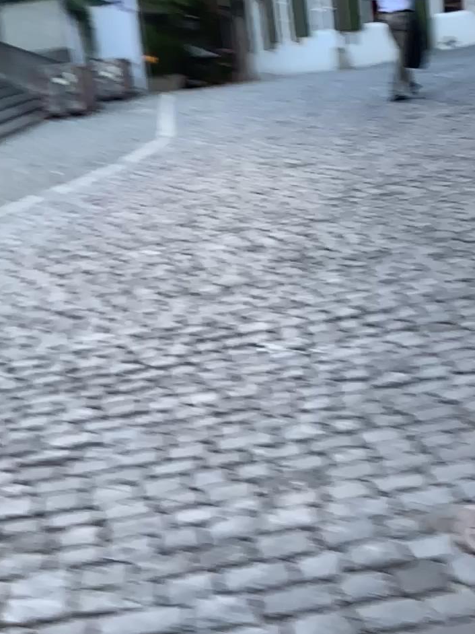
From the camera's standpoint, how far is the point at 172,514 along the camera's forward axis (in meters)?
2.91

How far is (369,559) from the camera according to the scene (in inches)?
99.9

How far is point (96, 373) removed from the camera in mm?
4219

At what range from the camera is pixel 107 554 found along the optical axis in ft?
8.95

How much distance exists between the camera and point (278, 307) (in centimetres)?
478

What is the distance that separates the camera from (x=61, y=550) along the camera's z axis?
278cm

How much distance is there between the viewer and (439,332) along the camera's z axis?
4.14 metres

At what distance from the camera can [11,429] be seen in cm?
373

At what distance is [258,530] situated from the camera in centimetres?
277
